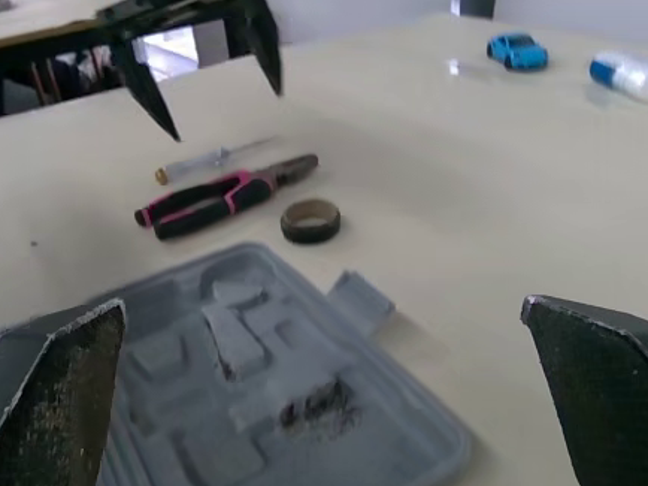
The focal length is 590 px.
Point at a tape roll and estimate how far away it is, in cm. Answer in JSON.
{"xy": [309, 222], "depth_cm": 39.9}
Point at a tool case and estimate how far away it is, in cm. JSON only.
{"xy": [273, 444], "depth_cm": 23.8}
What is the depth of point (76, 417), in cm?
7.8
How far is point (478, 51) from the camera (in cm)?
71.6
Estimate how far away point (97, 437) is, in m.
0.085
